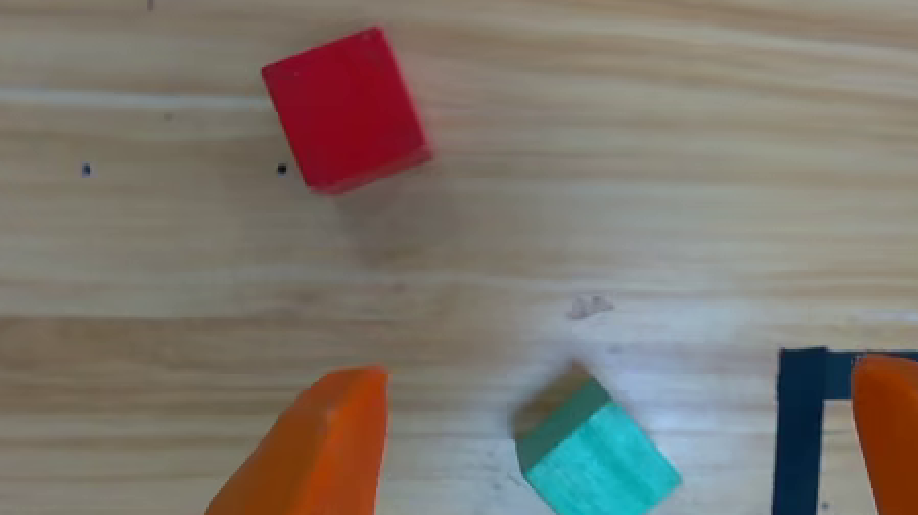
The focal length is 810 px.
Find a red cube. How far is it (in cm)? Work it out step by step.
Location: (344, 105)
Edges: (288, 137), (407, 89)
Span in the image = √((407 - 288)² + (137 - 89)²) = 128 px
True span ≈ 4.0 cm
Depth = focal length × true span / span in the image = 810 × 4.0 / 128 = 25.3 cm
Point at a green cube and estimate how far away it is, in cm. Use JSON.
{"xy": [593, 460], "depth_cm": 27.4}
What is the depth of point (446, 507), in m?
0.312
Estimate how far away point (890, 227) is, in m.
0.316
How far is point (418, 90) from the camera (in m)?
0.289
